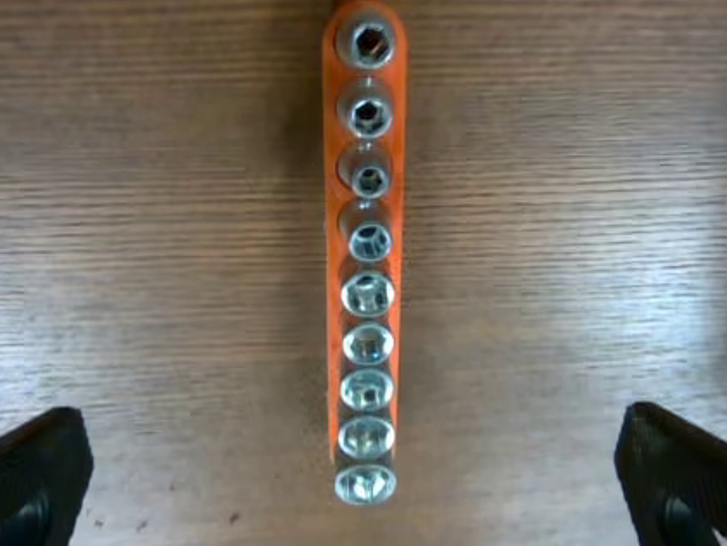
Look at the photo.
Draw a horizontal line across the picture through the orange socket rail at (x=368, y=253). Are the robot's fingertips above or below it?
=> Below
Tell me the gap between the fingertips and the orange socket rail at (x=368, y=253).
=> Approximately 37 mm
